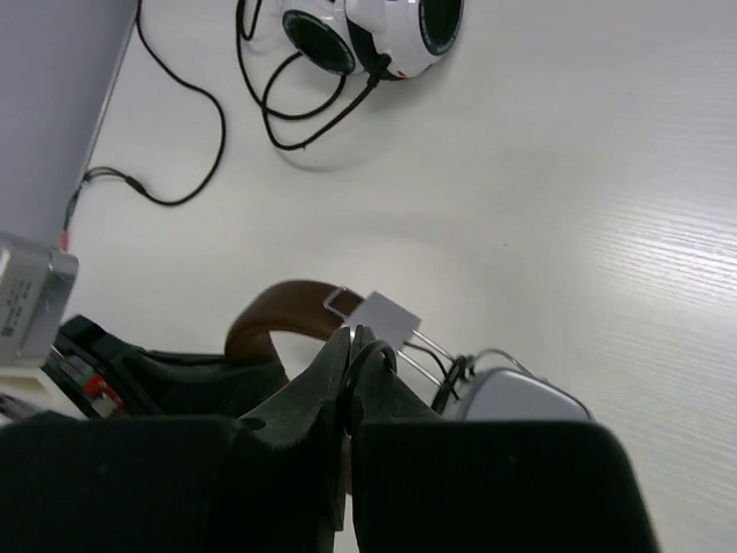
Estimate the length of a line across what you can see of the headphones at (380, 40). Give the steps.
True size ≈ 13.3 cm
Endpoints: (289, 40), (455, 40)
Size in the image = 455 - 289 = 166 px
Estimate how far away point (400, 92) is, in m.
0.380
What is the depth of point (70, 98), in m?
0.569
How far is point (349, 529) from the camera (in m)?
0.065
